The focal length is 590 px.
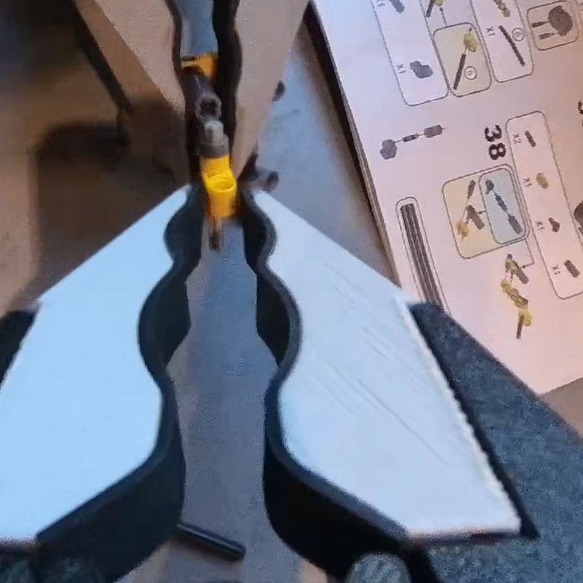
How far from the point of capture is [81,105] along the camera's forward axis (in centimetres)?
19.1

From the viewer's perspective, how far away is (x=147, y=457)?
0.232 ft

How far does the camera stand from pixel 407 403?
83 mm

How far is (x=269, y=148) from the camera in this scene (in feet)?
0.683

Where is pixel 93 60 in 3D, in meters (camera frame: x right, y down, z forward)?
(-0.070, -0.080, 0.193)

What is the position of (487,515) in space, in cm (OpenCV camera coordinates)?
(2.1, 2.4, 7.0)

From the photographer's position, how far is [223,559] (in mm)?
190

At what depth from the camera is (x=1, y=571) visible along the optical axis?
0.193ft

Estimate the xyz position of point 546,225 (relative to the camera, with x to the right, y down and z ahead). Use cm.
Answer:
(9.4, -2.6, 23.4)

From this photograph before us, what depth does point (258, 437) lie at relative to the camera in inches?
7.77

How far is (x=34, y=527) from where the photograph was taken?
63 millimetres

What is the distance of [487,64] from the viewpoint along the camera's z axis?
0.729ft
